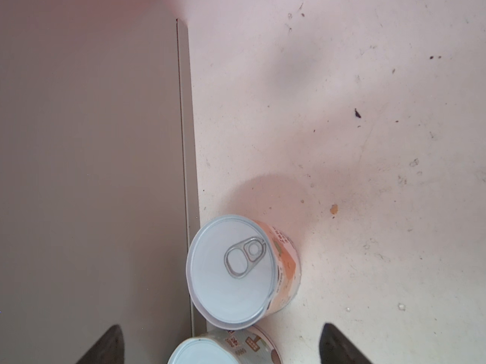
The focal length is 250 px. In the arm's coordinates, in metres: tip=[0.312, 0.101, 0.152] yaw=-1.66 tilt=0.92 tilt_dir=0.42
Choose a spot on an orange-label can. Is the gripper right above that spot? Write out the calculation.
Orange-label can: at (232, 272)
Where the gripper would land: (308, 305)
Gap right in the picture ≈ -0.036 m
Gap up in the picture ≈ 0.024 m
Picture right, in the arm's axes = (cos(yaw), sin(yaw)) = (cos(-1.66), sin(-1.66)) = (-0.089, -0.996)
Picture up, in the arm's axes = (-sin(yaw), cos(yaw)) = (0.996, -0.089)
Move = gap right × picture right + gap up × picture up = -0.036 × (-0.089, -0.996) + 0.024 × (0.996, -0.089) = (0.027, 0.034) m
Goal = tip + move = (0.312, 0.101) + (0.027, 0.034) = (0.339, 0.135) m
Length of the move = √(0.027² + 0.034²) = 0.043 m
Lined up (within 0.02 m)? 0.043 ≥ 0.02, so no
